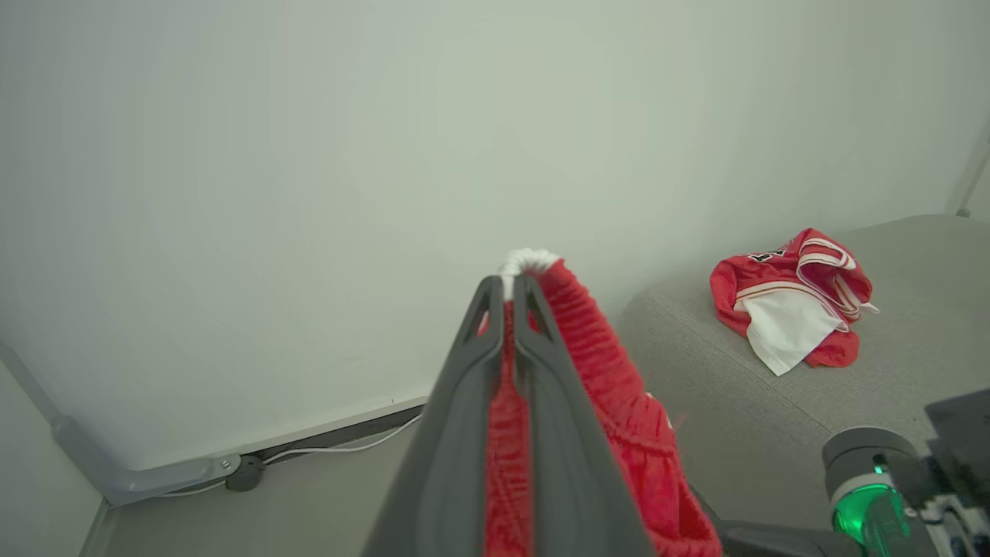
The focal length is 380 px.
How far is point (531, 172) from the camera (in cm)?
60.3
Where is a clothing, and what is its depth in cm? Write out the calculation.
Pixel: (792, 291)
Opposite edges: (776, 250), (818, 365)
Apparent size = sqrt((818 - 776)^2 + (365 - 250)^2) = 122 px
Real size: about 15.1 cm
Distance from the camera = focal length * real size / apparent size = 380 * 15.1 / 122 = 47.0 cm
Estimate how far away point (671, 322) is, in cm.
55.4
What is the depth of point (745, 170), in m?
0.79
